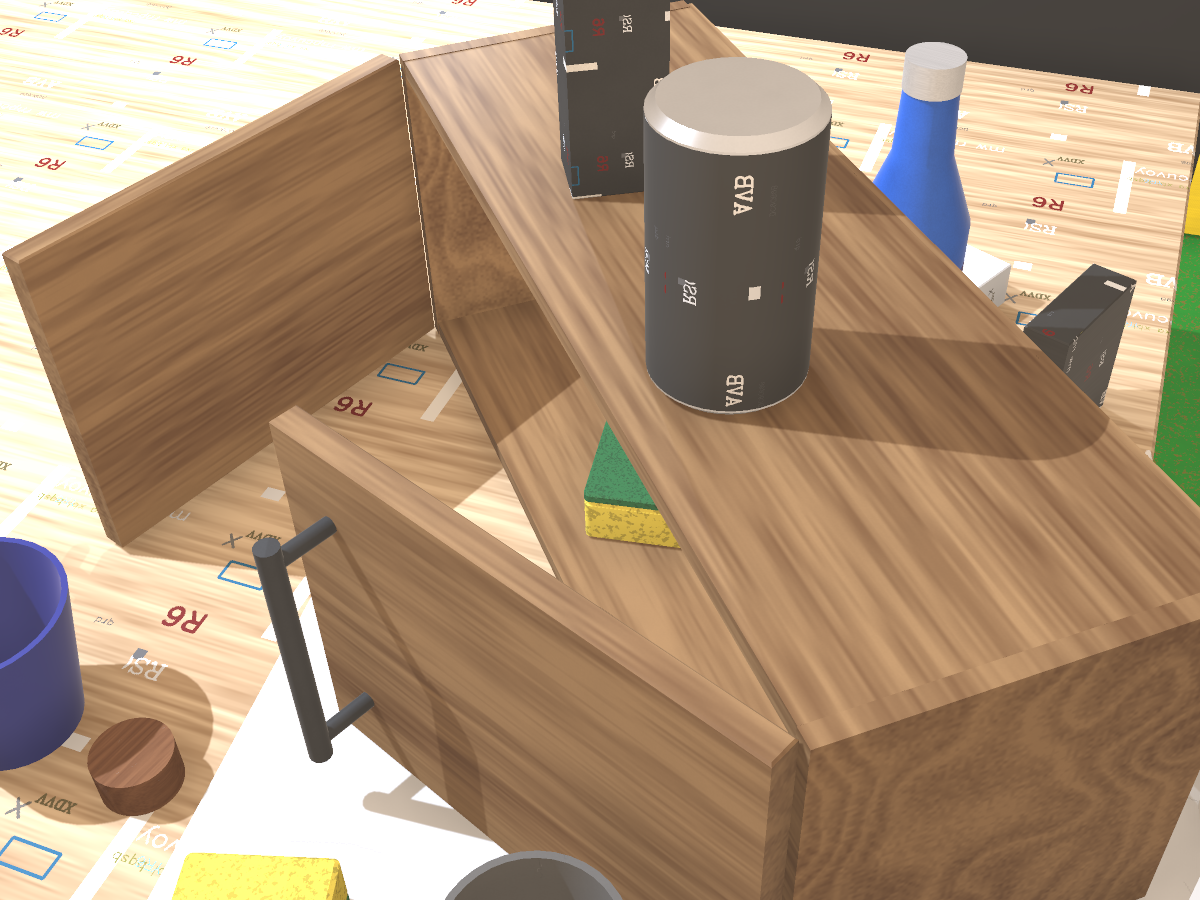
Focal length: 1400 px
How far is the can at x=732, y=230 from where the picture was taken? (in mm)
About 488 millimeters.
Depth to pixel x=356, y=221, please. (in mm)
About 813 millimeters.
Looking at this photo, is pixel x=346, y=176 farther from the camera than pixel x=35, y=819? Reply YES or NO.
YES.
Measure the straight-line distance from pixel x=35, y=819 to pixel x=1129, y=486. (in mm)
About 499 millimeters.
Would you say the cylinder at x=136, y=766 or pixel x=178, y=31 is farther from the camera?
Pixel x=178, y=31.
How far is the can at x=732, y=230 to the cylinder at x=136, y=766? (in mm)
About 372 millimeters.
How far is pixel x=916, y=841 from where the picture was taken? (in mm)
About 492 millimeters.
